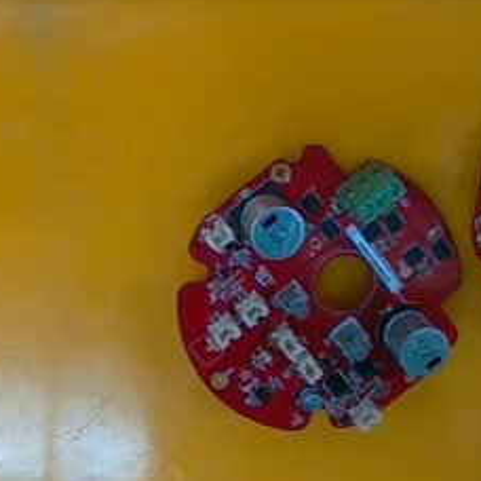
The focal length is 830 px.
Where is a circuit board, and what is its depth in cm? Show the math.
Pixel: (258, 328)
Edges: (213, 389), (429, 200)
Apparent span = √((429 − 213)² + (389 − 200)²) = 287 px
True span ≈ 9.0 cm
Depth = focal length × true span ÷ apparent span = 830 × 9.0 ÷ 287 = 26.0 cm
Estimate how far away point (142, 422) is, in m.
0.285
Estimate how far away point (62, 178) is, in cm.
25.6
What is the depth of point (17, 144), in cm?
25.2
